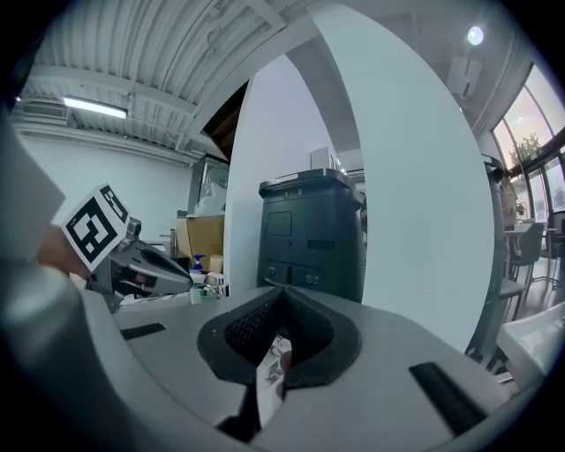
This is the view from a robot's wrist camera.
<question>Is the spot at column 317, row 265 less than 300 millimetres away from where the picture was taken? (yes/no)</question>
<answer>No.</answer>
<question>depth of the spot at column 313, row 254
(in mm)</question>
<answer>574 millimetres.</answer>
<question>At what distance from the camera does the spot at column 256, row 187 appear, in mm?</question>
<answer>1008 millimetres.</answer>
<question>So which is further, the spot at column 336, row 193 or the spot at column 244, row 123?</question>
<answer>The spot at column 244, row 123.</answer>
